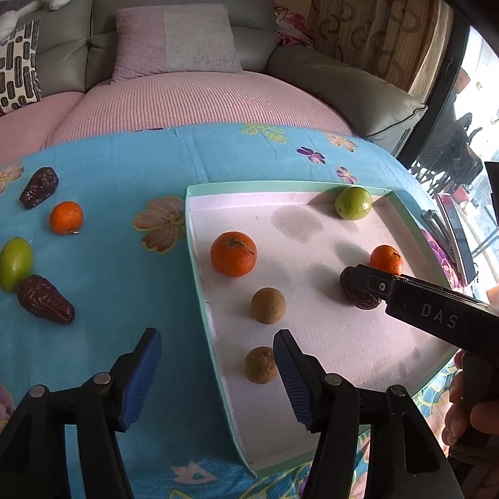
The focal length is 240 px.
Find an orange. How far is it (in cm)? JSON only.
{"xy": [233, 250], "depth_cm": 16.9}
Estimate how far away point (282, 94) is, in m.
0.46
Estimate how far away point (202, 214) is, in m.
0.22
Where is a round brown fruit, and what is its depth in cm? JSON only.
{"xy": [261, 369], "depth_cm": 13.7}
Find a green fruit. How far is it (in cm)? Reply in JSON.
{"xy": [352, 205], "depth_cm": 22.0}
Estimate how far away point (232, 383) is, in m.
0.15
